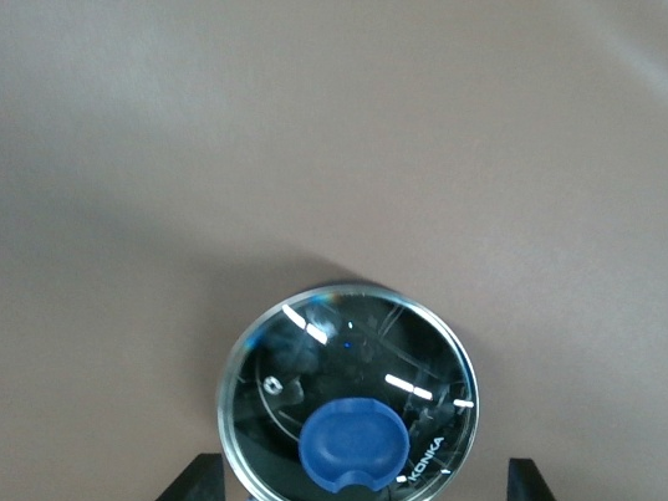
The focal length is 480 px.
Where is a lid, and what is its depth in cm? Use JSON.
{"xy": [350, 409], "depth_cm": 26.2}
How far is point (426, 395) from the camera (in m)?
0.353
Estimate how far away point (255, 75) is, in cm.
35.2
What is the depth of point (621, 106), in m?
0.383
